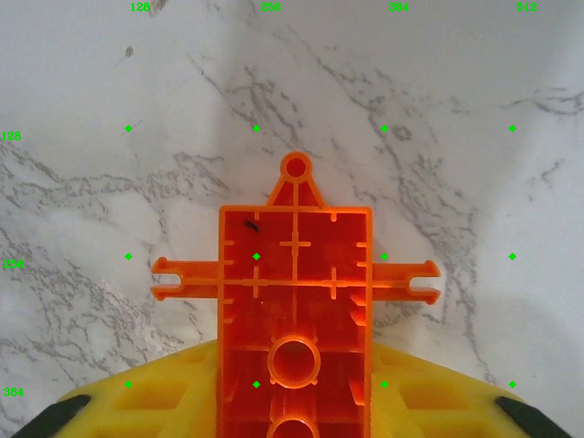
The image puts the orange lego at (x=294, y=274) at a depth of 72 mm.
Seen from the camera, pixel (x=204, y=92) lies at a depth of 102 mm.
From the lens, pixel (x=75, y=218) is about 101 mm away.
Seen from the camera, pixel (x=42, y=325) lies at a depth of 100 mm.
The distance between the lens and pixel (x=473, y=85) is 100 mm.
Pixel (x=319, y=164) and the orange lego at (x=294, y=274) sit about 39 mm from each other.
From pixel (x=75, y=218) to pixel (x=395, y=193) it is 89 mm.
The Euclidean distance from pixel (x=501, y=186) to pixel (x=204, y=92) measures 87 mm.
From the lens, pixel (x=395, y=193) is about 99 mm away.
